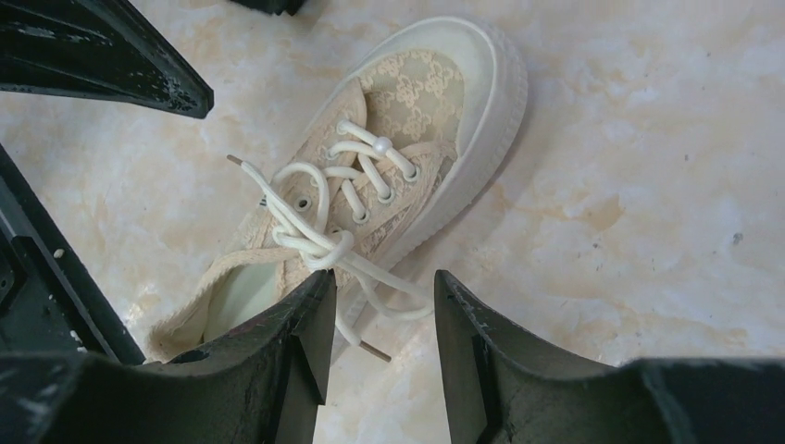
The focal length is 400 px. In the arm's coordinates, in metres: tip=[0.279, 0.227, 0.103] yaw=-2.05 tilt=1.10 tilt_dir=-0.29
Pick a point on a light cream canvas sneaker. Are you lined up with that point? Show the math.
Light cream canvas sneaker: pixel (413, 129)
Spot straight below the gripper: (420, 286)
Error right in the picture: about -0.002 m
Error up in the picture: about 0.081 m
Picture right, in the arm's axes = (cos(yaw), sin(yaw)) = (cos(-2.05), sin(-2.05)) = (-0.461, -0.887)
Picture up, in the arm's axes = (-sin(yaw), cos(yaw)) = (0.887, -0.461)
Move = error right * picture right + error up * picture up = -0.002 * (-0.461, -0.887) + 0.081 * (0.887, -0.461) = (0.073, -0.036) m
Goal = tip + move = (0.279, 0.227) + (0.073, -0.036) = (0.352, 0.191) m
Distance to move = sqrt(0.073^2 + (-0.036)^2) = 0.081 m
Lined up (within 0.02 m)? 0.081 >= 0.02, so no
